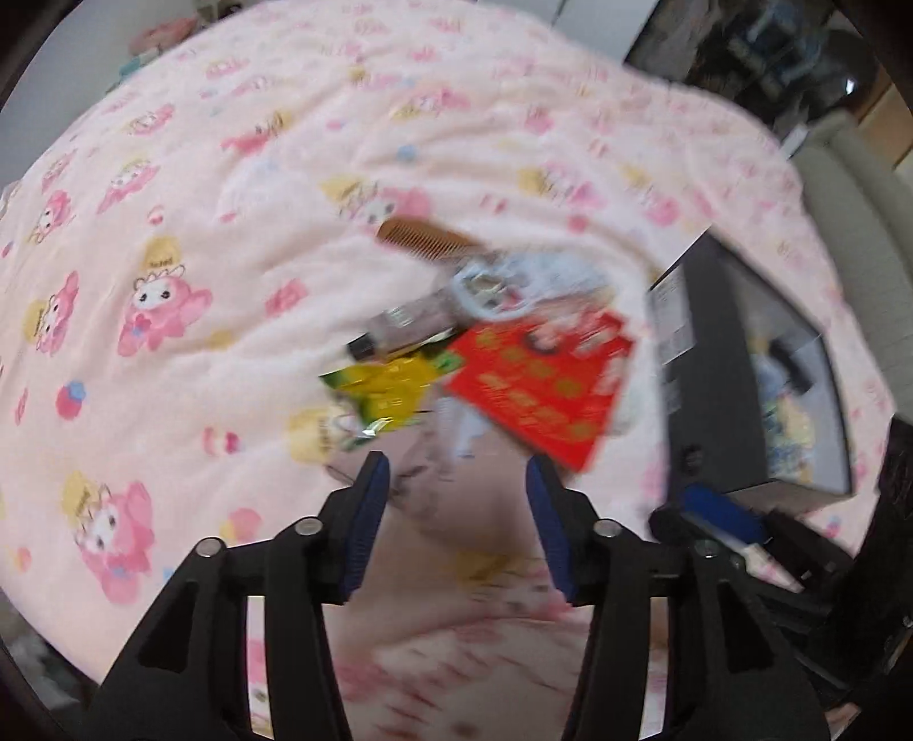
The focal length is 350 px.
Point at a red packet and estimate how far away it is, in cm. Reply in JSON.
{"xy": [549, 382], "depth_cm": 19.8}
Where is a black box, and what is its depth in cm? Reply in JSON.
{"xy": [746, 366], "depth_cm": 18.0}
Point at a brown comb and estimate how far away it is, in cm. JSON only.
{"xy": [423, 237], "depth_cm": 25.9}
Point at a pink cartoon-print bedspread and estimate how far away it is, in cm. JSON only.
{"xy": [192, 256], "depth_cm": 19.2}
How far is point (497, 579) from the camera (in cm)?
17.5
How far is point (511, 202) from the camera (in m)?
0.30
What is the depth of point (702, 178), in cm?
45.7
